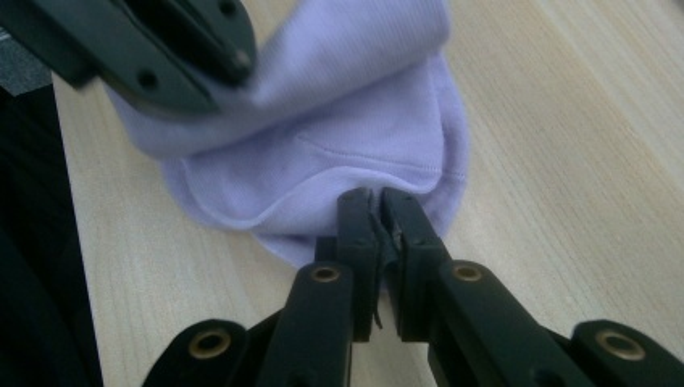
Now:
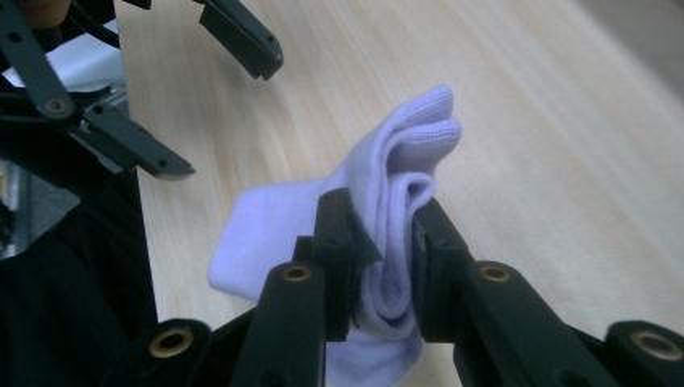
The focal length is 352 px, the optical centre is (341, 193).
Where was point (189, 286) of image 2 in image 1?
[128, 206]
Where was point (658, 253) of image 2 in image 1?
[668, 175]
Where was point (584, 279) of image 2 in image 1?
[595, 200]
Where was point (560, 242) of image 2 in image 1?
[571, 162]
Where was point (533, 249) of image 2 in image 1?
[542, 168]
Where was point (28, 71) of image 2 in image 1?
moved
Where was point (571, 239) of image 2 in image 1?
[582, 159]
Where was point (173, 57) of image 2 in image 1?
out of view
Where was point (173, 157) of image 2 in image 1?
moved
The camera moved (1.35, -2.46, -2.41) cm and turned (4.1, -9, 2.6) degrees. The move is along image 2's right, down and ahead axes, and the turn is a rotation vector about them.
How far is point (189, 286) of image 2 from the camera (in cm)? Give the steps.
Match in image 1: (128, 206)
Lens distortion: small
With the camera's turn undone = (128, 206) rotated by (-4.1, 9, -2.6) degrees = (198, 237)
Parallax in y = 237 - 286 = -49 px
Pixels from centre = 237 - 193 = 44 px
Depth = (focal length * move down - pixels from centre * move ahead) / parallax = (352 * (-2.46) - 44 * (-2.41)) / (-49) = (-865.92 - (-106.04)) / (-49) = -759.88 / (-49) = 15.5 cm
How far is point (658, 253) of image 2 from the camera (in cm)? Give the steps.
Match in image 1: (668, 175)
Lens distortion: small
With the camera's turn undone = (668, 175) rotated by (-4.1, 9, -2.6) degrees = (788, 180)
Parallax in x = 788 - 658 = 130 px
Pixels from centre = 788 - 341 = 447 px
Depth = (focal length * move right - pixels from centre * move ahead) / parallax = (352 * 1.35 - 447 * (-2.41)) / 130 = (475.2 - (-1077.27)) / 130 = 1552.47 / 130 = 11.9 cm
